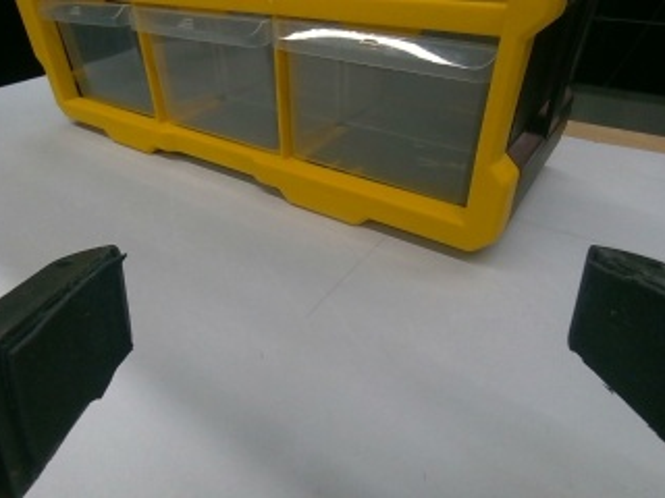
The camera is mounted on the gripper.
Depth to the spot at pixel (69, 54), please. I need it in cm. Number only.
36.3
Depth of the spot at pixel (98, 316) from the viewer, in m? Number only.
0.080
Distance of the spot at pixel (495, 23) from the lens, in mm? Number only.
179
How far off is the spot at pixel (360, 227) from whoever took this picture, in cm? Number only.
26.8
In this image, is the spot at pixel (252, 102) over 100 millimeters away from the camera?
yep
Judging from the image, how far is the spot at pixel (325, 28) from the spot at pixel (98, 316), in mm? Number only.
188
